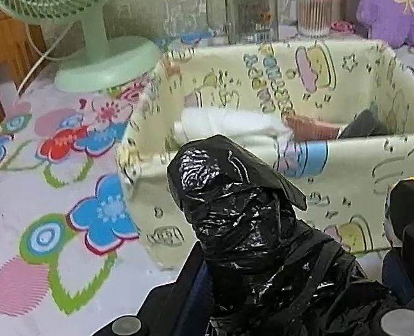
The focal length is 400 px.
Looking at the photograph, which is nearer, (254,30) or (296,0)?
(254,30)

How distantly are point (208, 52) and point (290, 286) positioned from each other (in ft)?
0.841

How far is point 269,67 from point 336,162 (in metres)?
0.151

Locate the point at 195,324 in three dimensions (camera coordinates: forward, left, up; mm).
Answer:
(90, 4, -37)

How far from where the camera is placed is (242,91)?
337mm

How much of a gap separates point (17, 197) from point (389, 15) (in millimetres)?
540

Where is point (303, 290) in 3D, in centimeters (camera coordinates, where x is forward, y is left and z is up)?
(10.1, -2.5, -3.4)

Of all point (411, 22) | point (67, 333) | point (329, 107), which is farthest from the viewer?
point (411, 22)

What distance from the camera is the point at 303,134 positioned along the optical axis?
10.75 inches

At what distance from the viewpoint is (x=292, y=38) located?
594mm

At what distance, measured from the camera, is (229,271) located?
0.343ft

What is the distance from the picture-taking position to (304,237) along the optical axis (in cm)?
11.2

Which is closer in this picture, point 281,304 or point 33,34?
point 281,304

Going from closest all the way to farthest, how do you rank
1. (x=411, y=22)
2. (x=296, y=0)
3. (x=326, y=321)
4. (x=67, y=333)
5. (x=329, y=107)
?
(x=326, y=321) → (x=67, y=333) → (x=329, y=107) → (x=411, y=22) → (x=296, y=0)

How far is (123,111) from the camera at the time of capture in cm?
47.1

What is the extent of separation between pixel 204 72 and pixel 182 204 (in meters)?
0.240

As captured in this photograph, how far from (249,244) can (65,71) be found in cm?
54.0

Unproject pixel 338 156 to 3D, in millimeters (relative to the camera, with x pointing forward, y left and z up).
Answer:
(196, -68, 6)

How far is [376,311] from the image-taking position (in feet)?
0.290

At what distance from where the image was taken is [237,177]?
0.353 ft

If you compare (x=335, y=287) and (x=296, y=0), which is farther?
(x=296, y=0)

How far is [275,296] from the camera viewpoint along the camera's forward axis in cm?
10.3

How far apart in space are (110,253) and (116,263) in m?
0.011
